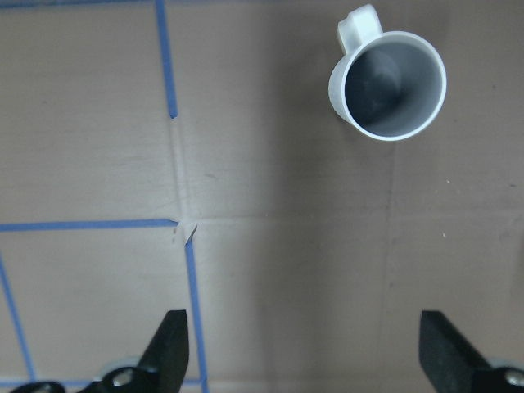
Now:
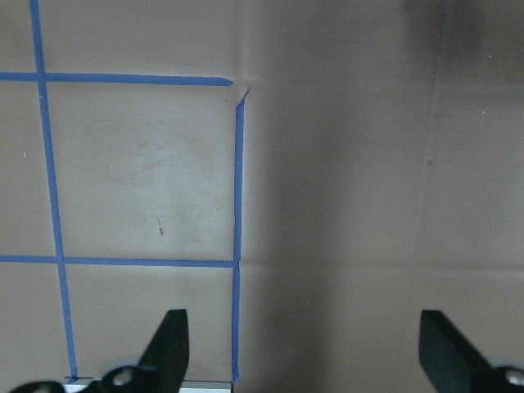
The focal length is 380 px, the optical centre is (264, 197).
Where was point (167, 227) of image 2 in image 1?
hidden
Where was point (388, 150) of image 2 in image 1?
[345, 275]
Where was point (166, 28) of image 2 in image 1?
[105, 177]
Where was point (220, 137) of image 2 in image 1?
[173, 273]
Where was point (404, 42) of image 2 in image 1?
[353, 174]
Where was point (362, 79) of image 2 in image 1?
[311, 212]
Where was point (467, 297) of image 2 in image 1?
out of view
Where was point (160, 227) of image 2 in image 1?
hidden
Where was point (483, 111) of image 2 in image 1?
[444, 234]
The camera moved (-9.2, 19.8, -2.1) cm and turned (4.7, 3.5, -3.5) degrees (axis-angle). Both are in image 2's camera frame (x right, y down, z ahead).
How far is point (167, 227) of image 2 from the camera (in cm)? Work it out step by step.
In image 1: hidden, so can't triangulate
Depth by eye ≈ 50.2 cm
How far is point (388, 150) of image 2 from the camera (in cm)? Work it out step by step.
In image 1: (345, 275)
Lens distortion: small
With the camera's turn undone = (345, 275) rotated by (-4.7, -3.5, 3.5) degrees = (317, 311)
Shift in y = 311 - 150 = 161 px
Pixels from centre = 311 - 197 = 114 px
Depth = (focal length * move down - pixels from centre * move ahead) / shift = (380 * 19.8 - 114 * (-2.1)) / 161 = (7524 - (-239.4)) / 161 = 7763.4 / 161 = 48.2 cm
